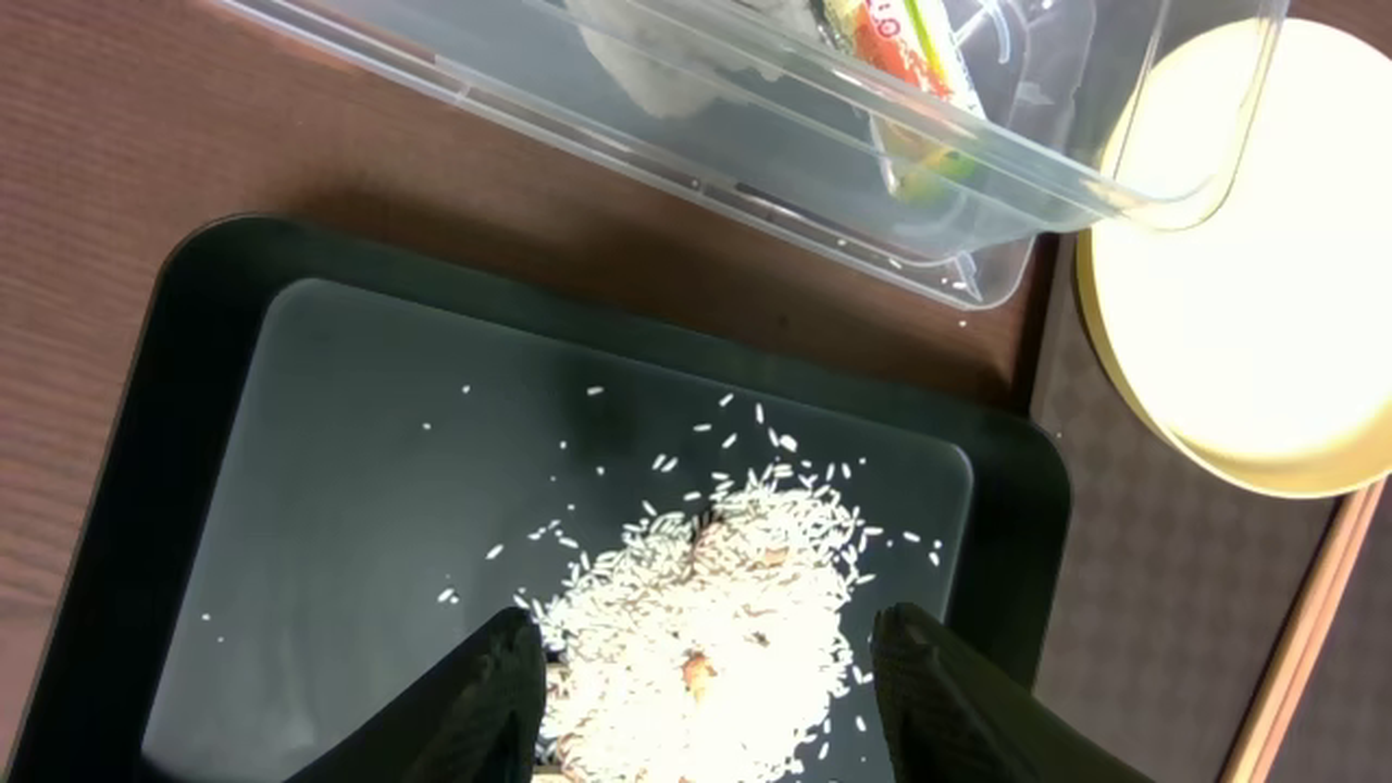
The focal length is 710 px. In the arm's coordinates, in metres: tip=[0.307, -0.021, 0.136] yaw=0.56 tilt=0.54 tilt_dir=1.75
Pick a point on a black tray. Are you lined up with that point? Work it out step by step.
Black tray: pixel (320, 479)
Spot straight below the gripper: (603, 513)
Error right in the picture ≈ -0.087 m
Error up in the picture ≈ 0.011 m
Picture right, in the arm's axes = (cos(yaw), sin(yaw)) = (cos(0.56), sin(0.56)) = (0.847, 0.531)
Picture up, in the arm's axes = (-sin(yaw), cos(yaw)) = (-0.531, 0.847)
Move = error right * picture right + error up * picture up = -0.087 * (0.847, 0.531) + 0.011 * (-0.531, 0.847) = (-0.080, -0.037) m
Goal = tip + move = (0.307, -0.021) + (-0.080, -0.037) = (0.227, -0.058) m
Length of the move = sqrt((-0.080)^2 + (-0.037)^2) = 0.088 m
Lined up (within 0.02 m)? 0.088 >= 0.02, so no
